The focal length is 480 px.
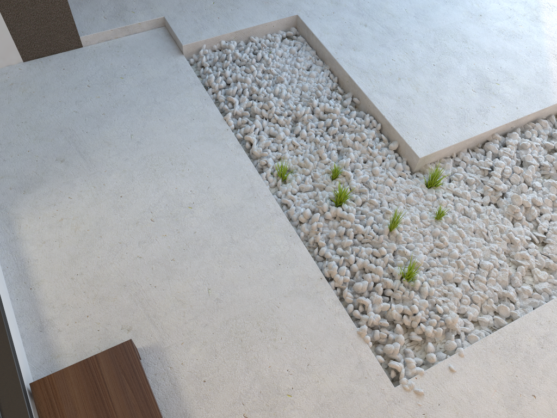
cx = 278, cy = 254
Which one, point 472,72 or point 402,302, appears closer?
point 402,302

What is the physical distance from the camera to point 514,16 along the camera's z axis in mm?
2888

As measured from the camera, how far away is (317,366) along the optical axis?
1.78m

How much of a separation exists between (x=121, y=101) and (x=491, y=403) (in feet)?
7.04

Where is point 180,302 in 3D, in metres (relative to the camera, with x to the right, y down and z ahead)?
(-0.38, 0.19, 1.88)

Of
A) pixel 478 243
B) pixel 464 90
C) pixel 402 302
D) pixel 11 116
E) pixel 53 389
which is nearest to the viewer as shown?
pixel 53 389

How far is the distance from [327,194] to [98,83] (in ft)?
4.34

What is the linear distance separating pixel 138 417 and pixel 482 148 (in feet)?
6.75

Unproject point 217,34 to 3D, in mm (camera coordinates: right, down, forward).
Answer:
(-335, -1207, 2631)

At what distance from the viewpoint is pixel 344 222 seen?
2101 mm

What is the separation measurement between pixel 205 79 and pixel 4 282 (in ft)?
4.64

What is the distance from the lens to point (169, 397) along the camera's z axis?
169cm

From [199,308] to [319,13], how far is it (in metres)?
1.92

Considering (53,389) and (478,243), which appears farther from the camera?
(478,243)

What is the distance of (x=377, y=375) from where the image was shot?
1778mm

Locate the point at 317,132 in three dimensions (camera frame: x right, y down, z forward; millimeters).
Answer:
(195, -611, 2410)

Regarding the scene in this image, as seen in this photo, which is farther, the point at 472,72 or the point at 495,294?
the point at 472,72

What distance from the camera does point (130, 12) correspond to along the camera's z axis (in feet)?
8.79

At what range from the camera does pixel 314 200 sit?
7.20ft

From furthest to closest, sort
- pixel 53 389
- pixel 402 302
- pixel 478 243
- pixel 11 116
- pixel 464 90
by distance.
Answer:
pixel 464 90 → pixel 11 116 → pixel 478 243 → pixel 402 302 → pixel 53 389

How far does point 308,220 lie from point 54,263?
1.08m

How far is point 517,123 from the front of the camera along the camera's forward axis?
8.10 ft

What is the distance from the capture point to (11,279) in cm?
188
